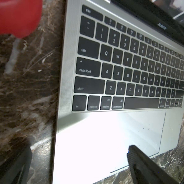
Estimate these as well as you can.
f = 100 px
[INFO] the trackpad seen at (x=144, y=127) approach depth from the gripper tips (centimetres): 7.1
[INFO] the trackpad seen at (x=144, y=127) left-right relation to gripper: right
